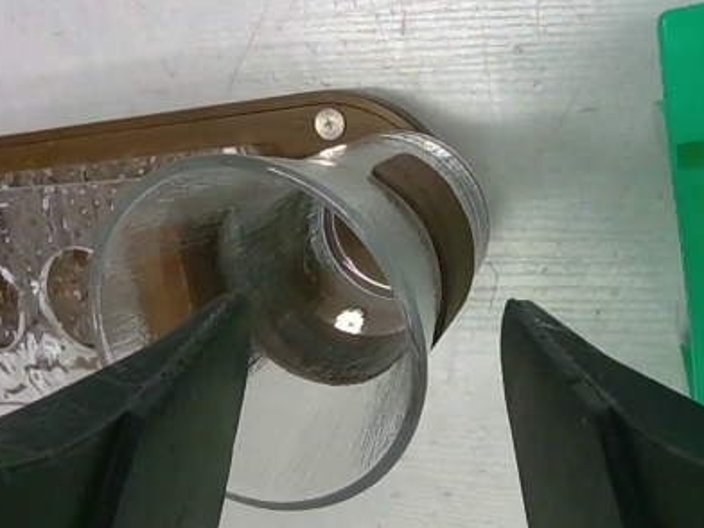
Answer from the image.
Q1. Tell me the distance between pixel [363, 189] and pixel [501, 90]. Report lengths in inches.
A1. Approximately 4.3 in.

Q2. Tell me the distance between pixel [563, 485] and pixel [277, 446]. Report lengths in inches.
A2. Approximately 3.7 in.

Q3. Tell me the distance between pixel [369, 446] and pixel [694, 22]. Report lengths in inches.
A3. Approximately 4.9 in.

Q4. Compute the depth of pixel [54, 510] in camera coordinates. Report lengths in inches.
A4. Its depth is about 2.6 in.

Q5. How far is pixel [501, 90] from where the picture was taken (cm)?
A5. Somewhere near 25.2 cm.

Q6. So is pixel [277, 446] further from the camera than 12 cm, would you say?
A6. yes

